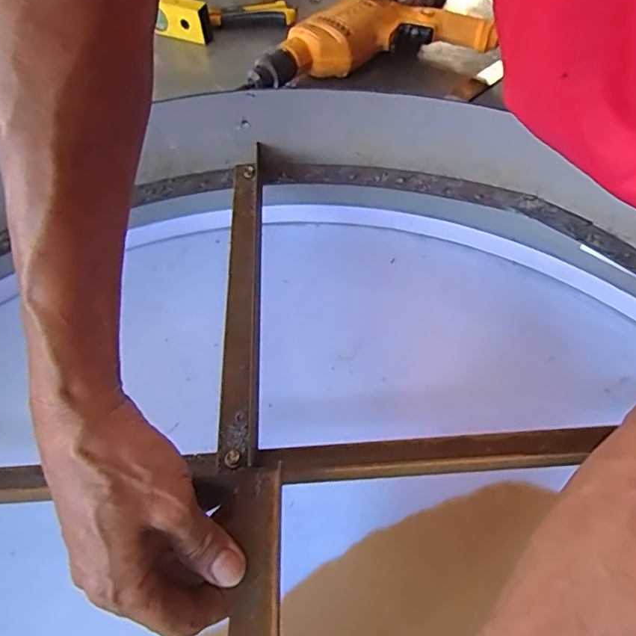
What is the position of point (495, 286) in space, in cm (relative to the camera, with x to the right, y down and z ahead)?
(16.7, -3.0, 50.3)

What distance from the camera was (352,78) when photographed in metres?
0.70

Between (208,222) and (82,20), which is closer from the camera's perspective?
(82,20)

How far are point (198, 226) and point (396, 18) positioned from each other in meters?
0.38

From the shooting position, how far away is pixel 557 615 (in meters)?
0.24

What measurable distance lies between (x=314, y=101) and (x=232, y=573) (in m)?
0.35

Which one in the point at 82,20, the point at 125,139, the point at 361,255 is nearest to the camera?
the point at 82,20

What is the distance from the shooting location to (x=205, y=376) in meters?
0.46

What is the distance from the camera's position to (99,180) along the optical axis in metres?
0.26

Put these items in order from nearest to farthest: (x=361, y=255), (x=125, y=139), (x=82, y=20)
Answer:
(x=82, y=20) → (x=125, y=139) → (x=361, y=255)

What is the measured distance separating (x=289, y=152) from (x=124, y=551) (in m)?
0.35

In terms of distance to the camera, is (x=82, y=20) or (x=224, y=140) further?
(x=224, y=140)

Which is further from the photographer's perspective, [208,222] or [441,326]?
[208,222]

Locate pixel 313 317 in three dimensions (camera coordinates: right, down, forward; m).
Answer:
(-0.004, -0.001, 0.488)

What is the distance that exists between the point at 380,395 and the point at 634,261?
0.22 m

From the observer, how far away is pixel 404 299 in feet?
1.64

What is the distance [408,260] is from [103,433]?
35.3cm

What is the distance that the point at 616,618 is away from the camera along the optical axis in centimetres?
23.1

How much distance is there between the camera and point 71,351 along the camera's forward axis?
242 millimetres

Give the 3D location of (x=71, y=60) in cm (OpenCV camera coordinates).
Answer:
(-11.0, -11.5, 23.5)

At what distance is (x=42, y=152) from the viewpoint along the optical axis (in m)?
0.23

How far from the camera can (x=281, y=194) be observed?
0.54 metres

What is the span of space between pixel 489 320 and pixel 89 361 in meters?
0.36
